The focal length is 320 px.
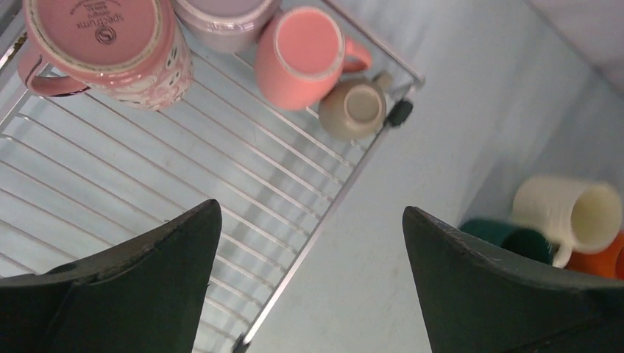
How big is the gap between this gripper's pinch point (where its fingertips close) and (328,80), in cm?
14.7

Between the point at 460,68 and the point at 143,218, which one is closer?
the point at 143,218

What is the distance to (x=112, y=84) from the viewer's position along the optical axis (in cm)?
21.1

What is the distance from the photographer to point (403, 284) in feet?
1.45

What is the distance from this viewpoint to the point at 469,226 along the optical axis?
0.44 metres

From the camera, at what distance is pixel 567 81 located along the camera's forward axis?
488 mm

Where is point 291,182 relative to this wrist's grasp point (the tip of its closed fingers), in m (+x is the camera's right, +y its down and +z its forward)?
(-0.026, -0.012, 0.249)

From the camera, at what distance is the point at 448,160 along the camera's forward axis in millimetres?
448

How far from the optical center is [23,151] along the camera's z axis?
1.086ft

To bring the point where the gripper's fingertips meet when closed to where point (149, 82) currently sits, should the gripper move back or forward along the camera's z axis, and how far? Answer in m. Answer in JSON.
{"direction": "forward", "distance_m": 0.082}

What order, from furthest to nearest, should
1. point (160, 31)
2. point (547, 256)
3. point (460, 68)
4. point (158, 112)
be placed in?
point (460, 68) → point (547, 256) → point (158, 112) → point (160, 31)

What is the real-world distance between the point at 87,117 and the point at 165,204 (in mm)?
125

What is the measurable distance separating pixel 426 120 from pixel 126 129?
1.232 feet

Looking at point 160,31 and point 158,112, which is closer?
point 160,31

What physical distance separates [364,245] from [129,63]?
0.34 meters

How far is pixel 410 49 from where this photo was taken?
424 millimetres

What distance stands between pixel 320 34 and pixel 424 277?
0.657 feet

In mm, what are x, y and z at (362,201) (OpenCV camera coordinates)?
(65, 31, 422)

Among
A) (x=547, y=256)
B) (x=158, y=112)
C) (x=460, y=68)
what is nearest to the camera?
(x=158, y=112)

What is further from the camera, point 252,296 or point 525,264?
point 252,296

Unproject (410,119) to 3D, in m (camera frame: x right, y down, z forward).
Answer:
(0.132, -0.079, 0.431)

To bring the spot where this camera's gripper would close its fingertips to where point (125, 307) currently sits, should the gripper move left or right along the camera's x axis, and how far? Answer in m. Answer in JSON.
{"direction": "left", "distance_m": 0.046}

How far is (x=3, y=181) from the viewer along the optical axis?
0.33m

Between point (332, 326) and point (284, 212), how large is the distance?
0.17 meters

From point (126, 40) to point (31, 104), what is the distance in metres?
0.22

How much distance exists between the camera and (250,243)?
15.40 inches

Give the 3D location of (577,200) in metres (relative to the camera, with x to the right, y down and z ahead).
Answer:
(0.363, 0.031, 0.431)
